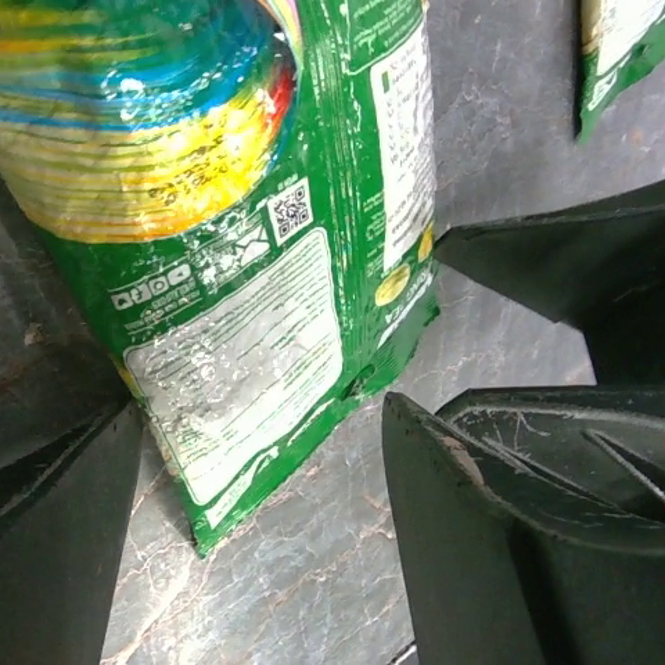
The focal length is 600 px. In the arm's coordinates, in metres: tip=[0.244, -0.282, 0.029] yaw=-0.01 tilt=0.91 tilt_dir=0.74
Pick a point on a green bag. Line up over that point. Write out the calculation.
Green bag: at (632, 28)
Spot straight below the gripper: (246, 404)
Offset right in the image ≈ 0.248 m
Offset up in the image ≈ 0.113 m
Image right, in the arm's axes = (cos(yaw), sin(yaw)) = (cos(-0.01), sin(-0.01)) = (1.000, -0.010)
Image up, in the arm's axes = (-sin(yaw), cos(yaw)) = (0.010, 1.000)
Move = offset right · image right + offset up · image up = 0.248 · (1.000, -0.010) + 0.113 · (0.010, 1.000) = (0.249, 0.111) m
Target = tip + move = (0.244, -0.282) + (0.249, 0.111) = (0.493, -0.171) m
Distance to move = √(0.249² + 0.111²) = 0.273 m
Already lined up (within 0.02 m)? 0.273 ≥ 0.02, so no
